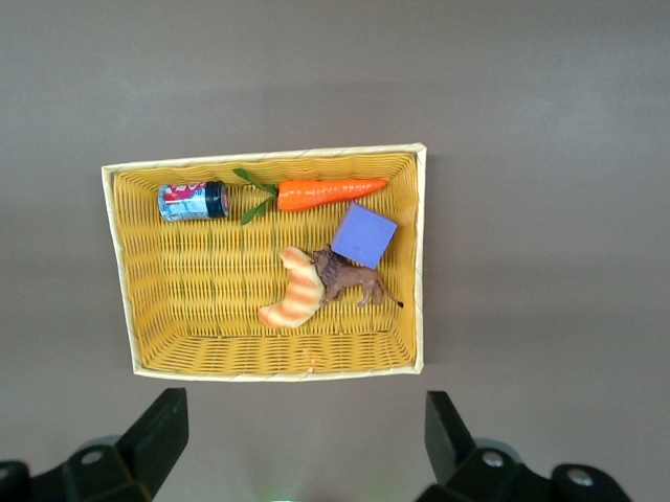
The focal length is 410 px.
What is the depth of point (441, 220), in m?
0.547
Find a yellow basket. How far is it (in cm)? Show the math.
Pixel: (196, 277)
Edges: (120, 276), (421, 258)
Span in pixels = √((421 - 120)² + (276 - 258)²) = 302 px
Actual span ≈ 37.7 cm
Depth = focal length · actual span / span in pixels = 410 · 37.7 / 302 = 51.2 cm
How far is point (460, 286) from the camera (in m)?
0.564
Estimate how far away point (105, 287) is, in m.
0.578
